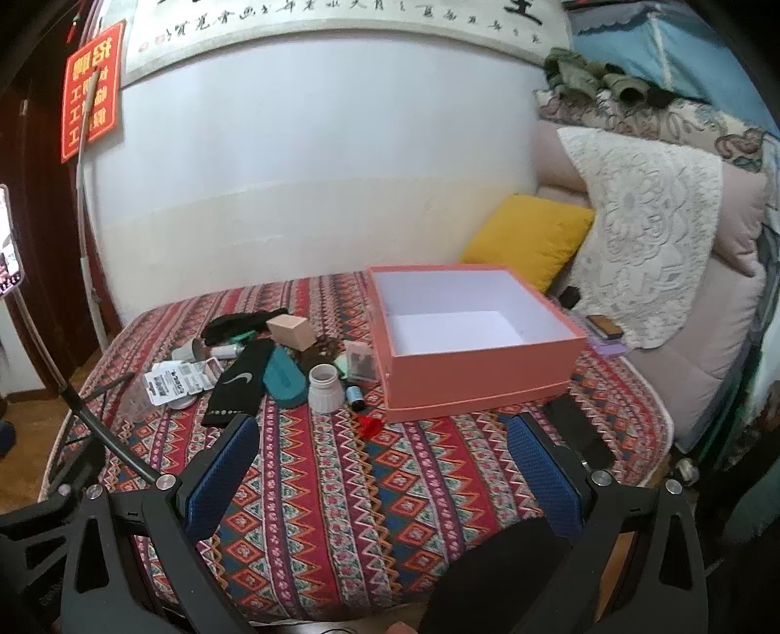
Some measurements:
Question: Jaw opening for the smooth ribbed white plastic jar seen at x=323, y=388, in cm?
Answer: ~5.3 cm

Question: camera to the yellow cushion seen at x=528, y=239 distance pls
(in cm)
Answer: ~79.9 cm

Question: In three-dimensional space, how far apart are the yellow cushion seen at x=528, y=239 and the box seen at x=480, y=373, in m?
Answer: ~0.589 m

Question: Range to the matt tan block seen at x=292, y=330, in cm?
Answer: ~52.8 cm

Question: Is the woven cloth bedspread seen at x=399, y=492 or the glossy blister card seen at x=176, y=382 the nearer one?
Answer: The woven cloth bedspread

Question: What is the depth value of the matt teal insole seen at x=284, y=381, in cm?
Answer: ~47.2 cm

